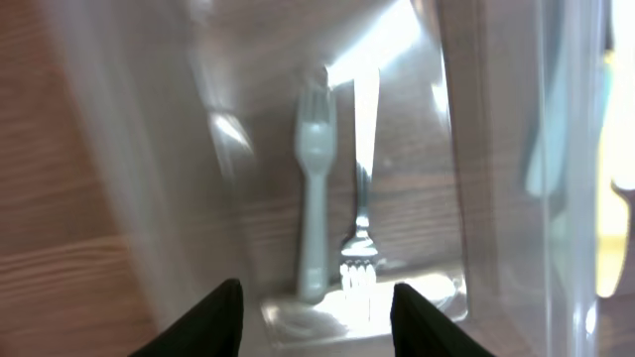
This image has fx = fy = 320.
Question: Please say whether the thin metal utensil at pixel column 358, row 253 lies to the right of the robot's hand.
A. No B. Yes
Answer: B

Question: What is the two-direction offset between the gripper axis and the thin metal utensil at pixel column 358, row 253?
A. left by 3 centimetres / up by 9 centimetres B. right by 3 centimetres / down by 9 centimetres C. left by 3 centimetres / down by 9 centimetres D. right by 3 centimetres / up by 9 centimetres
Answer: B

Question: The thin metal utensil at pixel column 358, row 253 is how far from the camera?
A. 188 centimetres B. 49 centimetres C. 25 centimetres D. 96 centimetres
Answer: C

